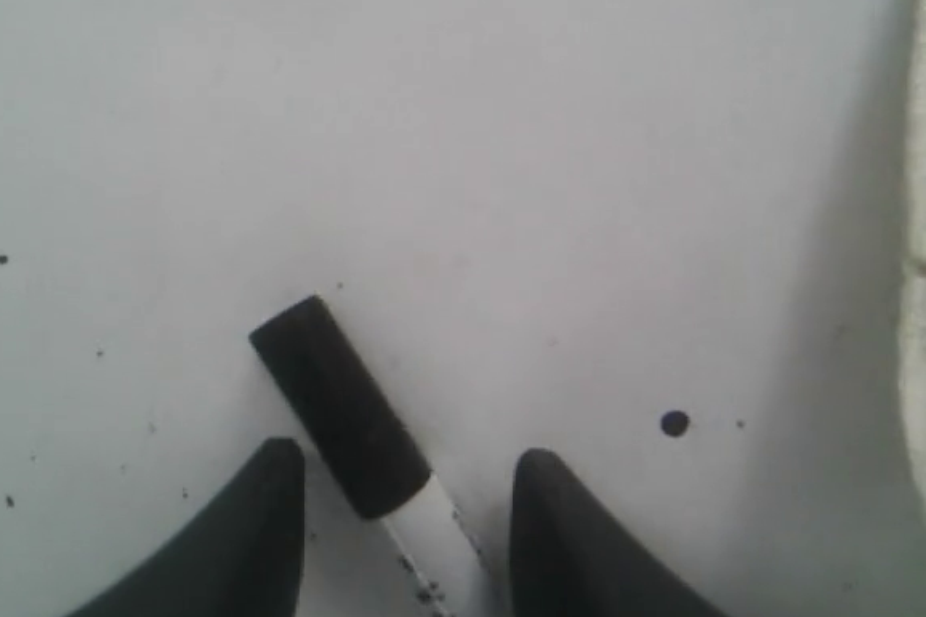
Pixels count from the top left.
- distance from fingertips to the white marker at x=430, y=561: 0.9 cm
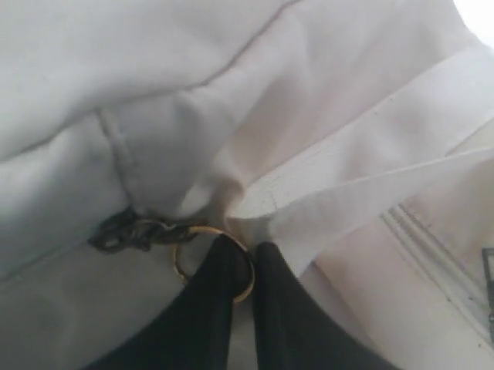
- distance from fingertips to the dark slider at x=123, y=231: 4.1 cm
